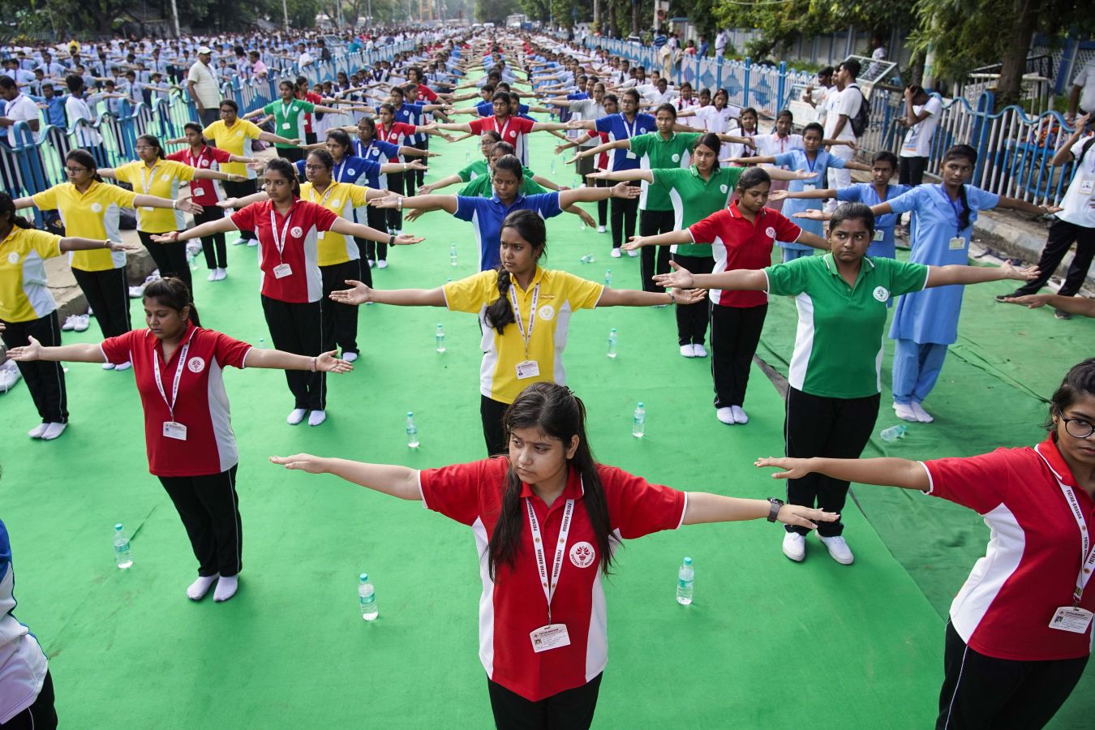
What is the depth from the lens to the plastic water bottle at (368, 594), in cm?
377.7
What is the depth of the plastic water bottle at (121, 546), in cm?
418.4
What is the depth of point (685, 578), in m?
3.852
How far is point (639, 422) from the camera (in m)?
5.484
